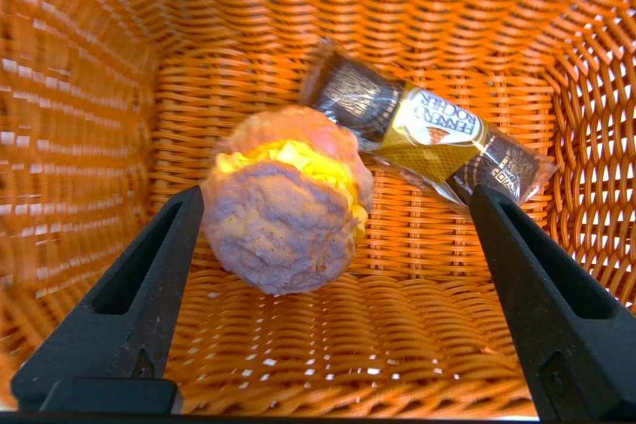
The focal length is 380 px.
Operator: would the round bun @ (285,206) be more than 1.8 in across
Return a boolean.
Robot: true
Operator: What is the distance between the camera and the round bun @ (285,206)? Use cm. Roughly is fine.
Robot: approximately 15 cm
